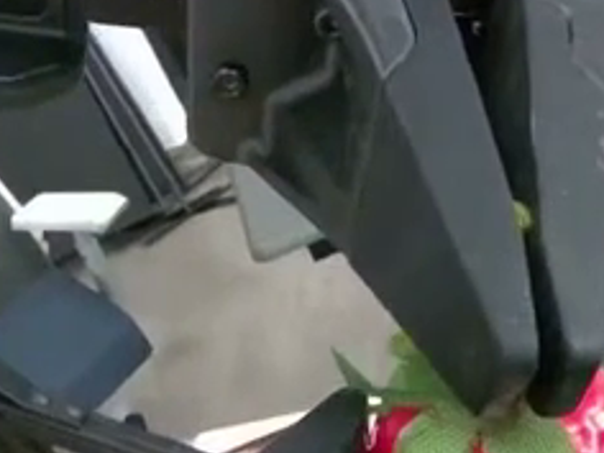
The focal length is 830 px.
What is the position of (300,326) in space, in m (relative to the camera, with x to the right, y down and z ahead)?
(0.006, 0.290, 2.410)

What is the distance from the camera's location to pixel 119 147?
10.520 ft

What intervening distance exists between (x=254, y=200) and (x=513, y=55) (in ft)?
3.046

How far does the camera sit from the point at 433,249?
83 mm

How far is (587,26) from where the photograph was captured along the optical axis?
0.102 meters

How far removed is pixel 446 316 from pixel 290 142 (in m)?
0.051

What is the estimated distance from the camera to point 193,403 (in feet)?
7.547

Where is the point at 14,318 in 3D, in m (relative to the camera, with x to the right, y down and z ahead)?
(-0.583, 0.194, 1.807)

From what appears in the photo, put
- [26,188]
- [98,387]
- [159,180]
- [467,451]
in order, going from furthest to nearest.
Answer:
[159,180], [26,188], [98,387], [467,451]

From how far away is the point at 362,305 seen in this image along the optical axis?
238.9 centimetres

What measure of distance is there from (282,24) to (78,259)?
1.810m

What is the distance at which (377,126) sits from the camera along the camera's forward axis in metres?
0.092

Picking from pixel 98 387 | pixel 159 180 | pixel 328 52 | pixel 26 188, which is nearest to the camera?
pixel 328 52

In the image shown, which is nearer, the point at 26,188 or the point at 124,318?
the point at 124,318

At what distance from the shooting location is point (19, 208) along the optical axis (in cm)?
185.4

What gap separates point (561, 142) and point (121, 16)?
8.4 cm

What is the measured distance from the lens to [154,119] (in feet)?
11.471

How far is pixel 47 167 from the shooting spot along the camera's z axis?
121.45 inches

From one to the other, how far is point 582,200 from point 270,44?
57mm

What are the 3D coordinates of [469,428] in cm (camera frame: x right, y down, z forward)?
(1.8, 2.2, 8.8)

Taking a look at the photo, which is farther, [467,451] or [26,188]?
[26,188]
